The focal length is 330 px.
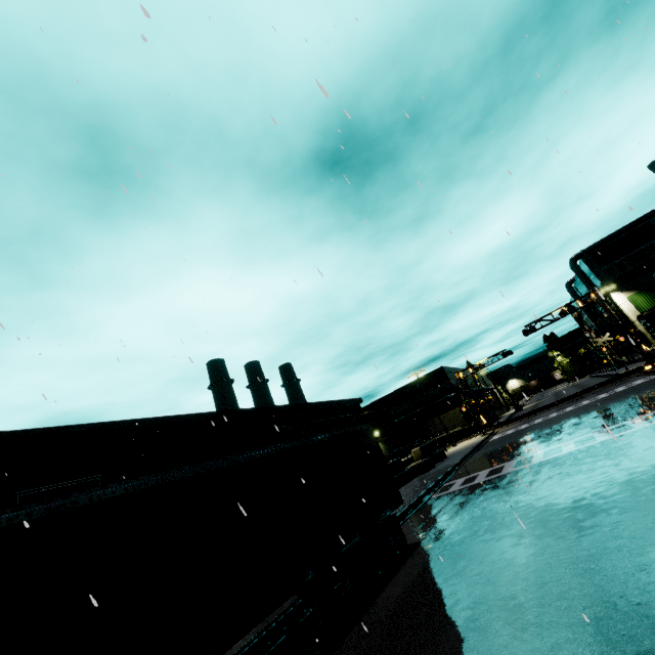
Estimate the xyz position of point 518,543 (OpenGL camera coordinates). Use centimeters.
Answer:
(438, -496, -751)

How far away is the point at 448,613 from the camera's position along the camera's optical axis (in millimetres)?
5945

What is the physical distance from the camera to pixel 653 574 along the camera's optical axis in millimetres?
4711

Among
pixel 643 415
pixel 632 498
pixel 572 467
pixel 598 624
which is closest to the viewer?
pixel 598 624

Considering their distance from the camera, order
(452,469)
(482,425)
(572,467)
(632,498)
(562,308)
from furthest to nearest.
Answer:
(482,425)
(562,308)
(452,469)
(572,467)
(632,498)

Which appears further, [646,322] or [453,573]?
[646,322]

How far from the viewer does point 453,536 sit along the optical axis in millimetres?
9797

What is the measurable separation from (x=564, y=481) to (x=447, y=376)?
43.4m

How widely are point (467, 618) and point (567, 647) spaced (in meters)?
1.85

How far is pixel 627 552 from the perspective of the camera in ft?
18.0

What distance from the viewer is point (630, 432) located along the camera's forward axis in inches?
508

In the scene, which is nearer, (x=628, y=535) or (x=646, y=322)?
(x=628, y=535)

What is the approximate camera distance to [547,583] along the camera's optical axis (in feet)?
18.3

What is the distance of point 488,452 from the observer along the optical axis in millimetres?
24359

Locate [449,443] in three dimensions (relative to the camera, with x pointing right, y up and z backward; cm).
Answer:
(1791, -1701, -4797)

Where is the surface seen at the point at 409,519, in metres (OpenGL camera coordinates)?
(3.61, -8.40, -14.34)

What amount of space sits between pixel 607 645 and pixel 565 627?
623 mm

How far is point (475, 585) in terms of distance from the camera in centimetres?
650

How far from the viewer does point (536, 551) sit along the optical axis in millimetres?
6820

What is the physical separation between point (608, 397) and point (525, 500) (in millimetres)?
22952

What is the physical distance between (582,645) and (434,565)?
4.81 m

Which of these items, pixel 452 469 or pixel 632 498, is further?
pixel 452 469

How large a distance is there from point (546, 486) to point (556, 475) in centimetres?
113
